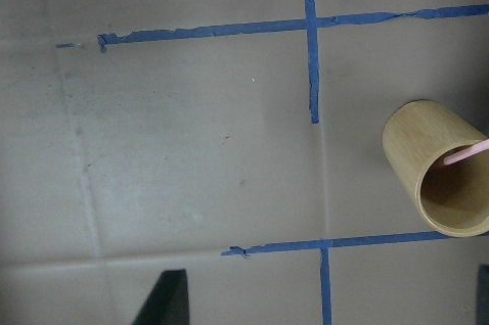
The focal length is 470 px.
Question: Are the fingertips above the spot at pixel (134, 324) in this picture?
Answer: yes

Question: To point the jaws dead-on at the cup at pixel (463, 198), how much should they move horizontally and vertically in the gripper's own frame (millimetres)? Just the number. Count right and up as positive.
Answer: (137, -47)

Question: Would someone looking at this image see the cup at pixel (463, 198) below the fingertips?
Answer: no

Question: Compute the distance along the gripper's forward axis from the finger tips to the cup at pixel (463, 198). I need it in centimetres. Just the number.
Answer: 25.7

